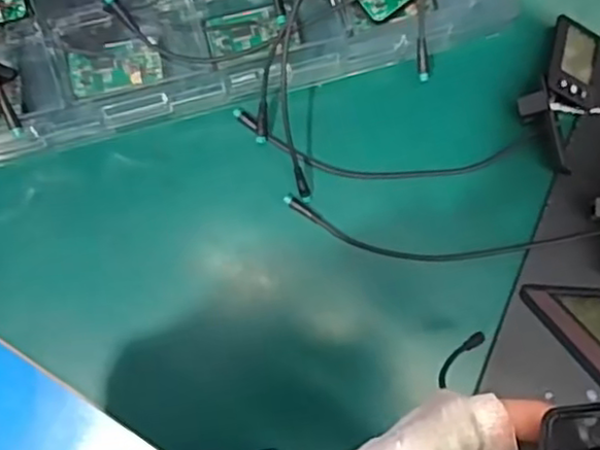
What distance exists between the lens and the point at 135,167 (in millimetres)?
561

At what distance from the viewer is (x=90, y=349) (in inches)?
21.44

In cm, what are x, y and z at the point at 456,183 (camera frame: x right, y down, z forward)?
(13.3, -3.5, 57.5)

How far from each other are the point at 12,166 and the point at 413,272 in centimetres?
34.8

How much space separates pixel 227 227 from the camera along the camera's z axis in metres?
0.576

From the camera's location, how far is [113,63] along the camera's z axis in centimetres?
56.0

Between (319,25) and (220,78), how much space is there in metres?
0.097

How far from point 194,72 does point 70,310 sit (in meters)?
0.220

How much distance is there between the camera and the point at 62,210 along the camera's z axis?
0.560 meters

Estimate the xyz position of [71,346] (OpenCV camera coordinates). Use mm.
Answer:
(-184, 98, 544)

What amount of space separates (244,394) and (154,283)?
122mm

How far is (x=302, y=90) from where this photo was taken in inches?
22.51

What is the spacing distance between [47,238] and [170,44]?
190 mm

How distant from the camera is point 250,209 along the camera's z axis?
1.891 feet

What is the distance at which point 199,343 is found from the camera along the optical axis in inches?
22.45

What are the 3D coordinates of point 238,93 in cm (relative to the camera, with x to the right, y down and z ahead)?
(-5.1, -11.0, 56.5)

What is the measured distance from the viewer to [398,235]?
1.870 ft

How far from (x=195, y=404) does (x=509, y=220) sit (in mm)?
306
